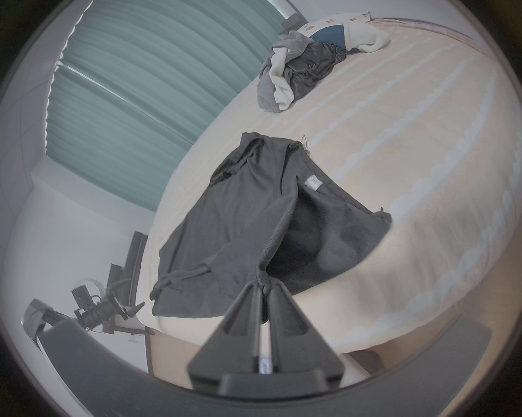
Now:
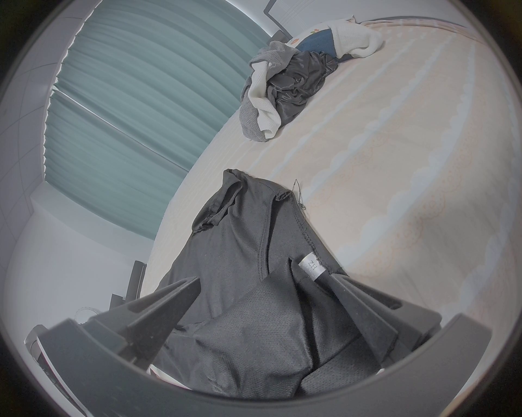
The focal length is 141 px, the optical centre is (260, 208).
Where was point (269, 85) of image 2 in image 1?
[286, 67]
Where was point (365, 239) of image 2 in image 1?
[347, 165]
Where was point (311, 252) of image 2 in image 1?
[313, 174]
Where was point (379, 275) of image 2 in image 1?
[356, 183]
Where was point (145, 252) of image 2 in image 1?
[145, 222]
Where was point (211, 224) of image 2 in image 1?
[230, 173]
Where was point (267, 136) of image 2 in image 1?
[281, 108]
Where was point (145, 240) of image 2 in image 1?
[145, 212]
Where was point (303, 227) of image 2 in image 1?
[307, 162]
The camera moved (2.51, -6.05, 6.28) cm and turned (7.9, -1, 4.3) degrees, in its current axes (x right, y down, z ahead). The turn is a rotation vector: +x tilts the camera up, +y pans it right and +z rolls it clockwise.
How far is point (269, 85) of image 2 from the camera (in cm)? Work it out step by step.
Same point in image 1: (286, 67)
Lens distortion: too large to triangulate
Depth ≈ 22.8 cm
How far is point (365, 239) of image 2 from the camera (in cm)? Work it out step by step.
Same point in image 1: (347, 165)
Lens distortion: too large to triangulate
Depth ≈ 8.8 cm
